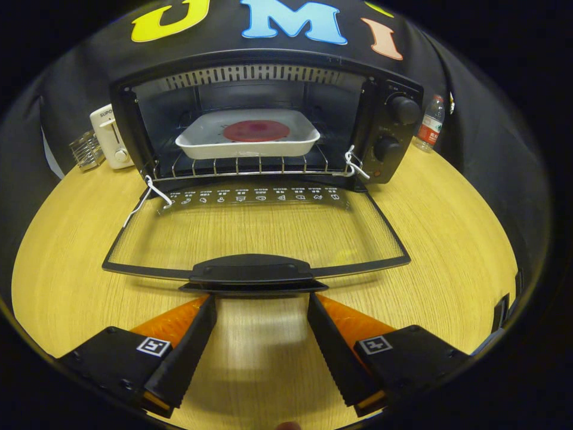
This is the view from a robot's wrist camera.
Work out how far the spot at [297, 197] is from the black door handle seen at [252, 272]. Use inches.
approximately 5 inches

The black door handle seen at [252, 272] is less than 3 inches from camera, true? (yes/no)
no

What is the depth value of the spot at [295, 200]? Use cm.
approximately 21 centimetres

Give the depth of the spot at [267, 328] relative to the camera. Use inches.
approximately 5 inches

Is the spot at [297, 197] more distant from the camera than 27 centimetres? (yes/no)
no

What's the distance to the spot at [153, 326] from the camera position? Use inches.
approximately 3 inches

